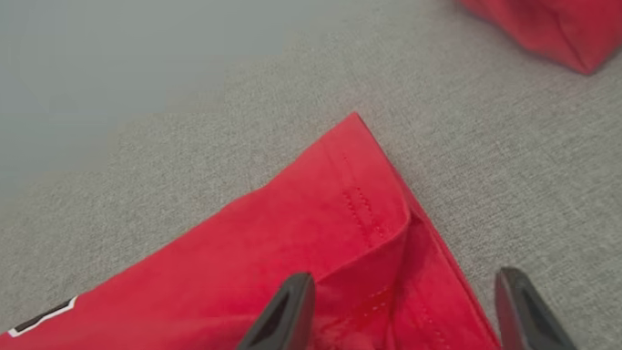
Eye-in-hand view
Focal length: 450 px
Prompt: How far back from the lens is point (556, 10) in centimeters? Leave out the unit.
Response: 17.6

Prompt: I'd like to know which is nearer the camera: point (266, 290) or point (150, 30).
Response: point (266, 290)

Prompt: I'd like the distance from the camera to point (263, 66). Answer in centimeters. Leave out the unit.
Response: 33.1

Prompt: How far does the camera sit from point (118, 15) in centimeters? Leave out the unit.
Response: 65.8

